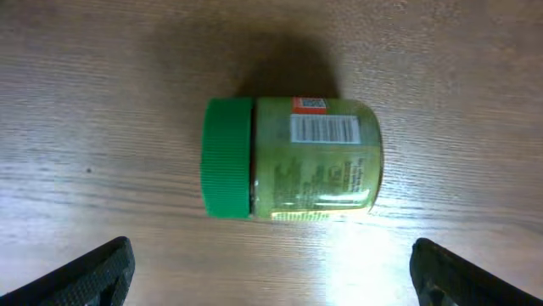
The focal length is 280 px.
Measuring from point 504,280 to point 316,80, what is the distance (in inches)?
10.56

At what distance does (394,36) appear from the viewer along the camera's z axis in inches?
6.38

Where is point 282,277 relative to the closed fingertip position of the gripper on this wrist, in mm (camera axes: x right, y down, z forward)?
(12, 78, 153)

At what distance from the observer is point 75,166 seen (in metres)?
0.193

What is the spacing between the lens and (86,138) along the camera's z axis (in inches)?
7.24

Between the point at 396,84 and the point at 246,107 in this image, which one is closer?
the point at 246,107

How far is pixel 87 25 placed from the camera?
6.08 inches

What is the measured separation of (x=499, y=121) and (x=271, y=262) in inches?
7.93

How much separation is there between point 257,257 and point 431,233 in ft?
0.488

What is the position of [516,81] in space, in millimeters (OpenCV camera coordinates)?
(160, -46, 176)

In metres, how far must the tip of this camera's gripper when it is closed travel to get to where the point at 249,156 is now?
0.045

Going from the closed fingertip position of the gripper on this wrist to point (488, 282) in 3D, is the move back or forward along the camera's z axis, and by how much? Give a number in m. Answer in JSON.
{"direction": "back", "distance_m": 0.030}

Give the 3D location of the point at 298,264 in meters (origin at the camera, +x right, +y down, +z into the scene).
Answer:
(0.026, 0.099, 0.241)

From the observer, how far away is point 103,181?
199 millimetres

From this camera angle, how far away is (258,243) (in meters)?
0.229

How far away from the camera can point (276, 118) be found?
0.425ft

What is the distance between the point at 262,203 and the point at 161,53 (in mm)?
107

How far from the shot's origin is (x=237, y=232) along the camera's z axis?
22.3 cm

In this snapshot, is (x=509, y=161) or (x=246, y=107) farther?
(x=509, y=161)

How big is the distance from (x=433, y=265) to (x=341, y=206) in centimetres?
5.3

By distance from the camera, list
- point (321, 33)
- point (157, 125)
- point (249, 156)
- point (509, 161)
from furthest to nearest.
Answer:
point (509, 161)
point (157, 125)
point (321, 33)
point (249, 156)

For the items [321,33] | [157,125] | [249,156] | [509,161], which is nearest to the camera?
[249,156]

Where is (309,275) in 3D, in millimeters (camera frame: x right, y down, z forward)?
(36, 112, 248)

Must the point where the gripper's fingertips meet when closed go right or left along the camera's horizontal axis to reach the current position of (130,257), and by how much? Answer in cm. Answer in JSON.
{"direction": "left", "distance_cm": 4.8}

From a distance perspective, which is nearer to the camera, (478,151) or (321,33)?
(321,33)

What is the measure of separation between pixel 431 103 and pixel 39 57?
0.245 metres

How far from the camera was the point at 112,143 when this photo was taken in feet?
0.610
